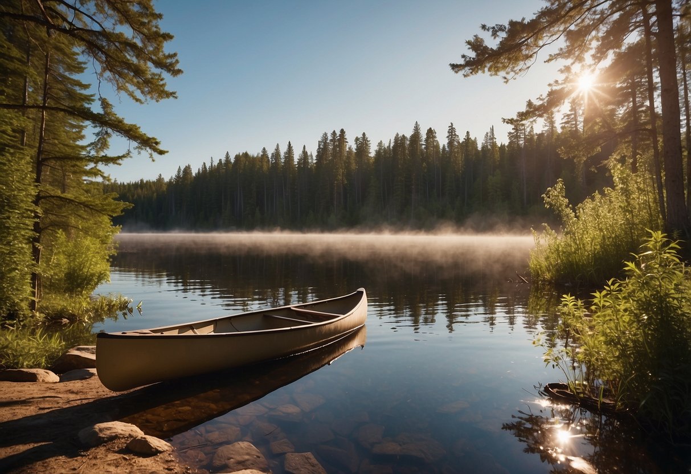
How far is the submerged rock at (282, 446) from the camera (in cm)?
566.0
